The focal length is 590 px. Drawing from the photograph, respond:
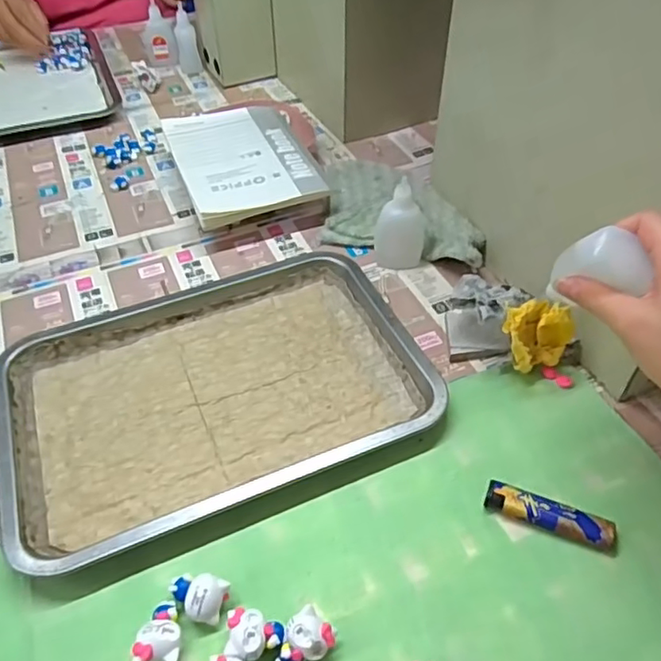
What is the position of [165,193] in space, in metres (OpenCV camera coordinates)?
(-0.186, -0.155, 0.664)

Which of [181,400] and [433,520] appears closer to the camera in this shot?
[433,520]

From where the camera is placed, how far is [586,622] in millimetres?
343

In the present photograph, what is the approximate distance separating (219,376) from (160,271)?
0.508 feet

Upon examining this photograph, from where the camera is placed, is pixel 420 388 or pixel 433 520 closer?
pixel 433 520

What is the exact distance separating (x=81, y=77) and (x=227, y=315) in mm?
561

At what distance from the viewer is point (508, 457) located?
0.418 meters

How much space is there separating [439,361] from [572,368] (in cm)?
10.5

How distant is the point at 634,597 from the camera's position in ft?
1.155

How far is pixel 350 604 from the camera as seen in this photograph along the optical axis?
35.0 cm

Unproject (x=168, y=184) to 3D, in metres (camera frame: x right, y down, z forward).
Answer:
(-0.186, -0.168, 0.677)

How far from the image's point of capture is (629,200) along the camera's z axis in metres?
0.392

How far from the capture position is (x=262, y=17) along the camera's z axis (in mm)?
809

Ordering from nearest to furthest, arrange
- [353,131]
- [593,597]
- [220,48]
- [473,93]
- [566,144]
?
[593,597], [566,144], [473,93], [353,131], [220,48]

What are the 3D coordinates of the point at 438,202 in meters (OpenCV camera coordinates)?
(0.107, -0.128, 0.585)

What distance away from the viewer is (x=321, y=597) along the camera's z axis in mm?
354

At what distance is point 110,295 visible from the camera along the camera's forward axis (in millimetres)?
548

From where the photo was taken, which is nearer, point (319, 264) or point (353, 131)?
point (319, 264)

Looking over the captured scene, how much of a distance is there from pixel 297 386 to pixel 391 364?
78 millimetres

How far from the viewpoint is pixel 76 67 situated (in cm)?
88.4

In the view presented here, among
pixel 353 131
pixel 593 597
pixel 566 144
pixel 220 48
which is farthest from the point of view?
pixel 220 48

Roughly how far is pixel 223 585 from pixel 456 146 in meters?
0.425

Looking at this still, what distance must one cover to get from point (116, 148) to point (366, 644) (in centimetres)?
62.8
